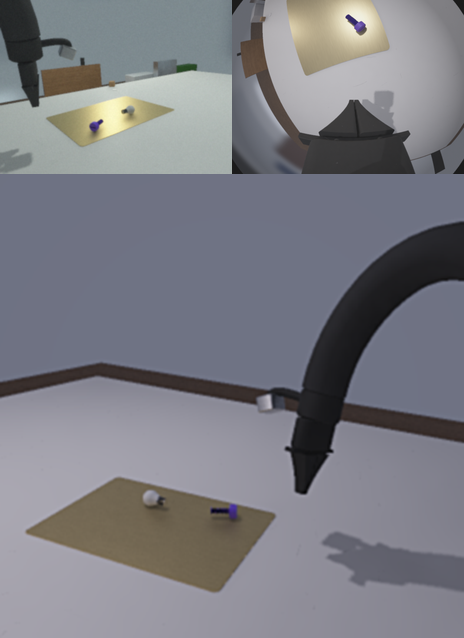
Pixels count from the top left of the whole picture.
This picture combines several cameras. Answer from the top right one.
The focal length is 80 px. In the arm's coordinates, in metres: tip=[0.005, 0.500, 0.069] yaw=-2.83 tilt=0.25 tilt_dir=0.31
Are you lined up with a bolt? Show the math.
Bolt: at (355, 22)
Going straight down, the gripper lands at: (360, 82)
Error right in the picture: about -0.014 m
Error up in the picture: about 0.130 m
Picture right, in the arm's axes = (cos(yaw), sin(yaw)) = (cos(-2.83), sin(-2.83)) = (-0.952, -0.307)
Picture up, in the arm's axes = (-sin(yaw), cos(yaw)) = (0.307, -0.952)
Move = error right * picture right + error up * picture up = -0.014 * (-0.952, -0.307) + 0.130 * (0.307, -0.952) = (0.053, -0.119) m
New position = tip + move = (0.005, 0.500) + (0.053, -0.119) = (0.058, 0.381) m
Distance to move = sqrt(0.053^2 + (-0.119)^2) = 0.130 m
Lined up (within 0.02 m)? 0.130 >= 0.02, so no
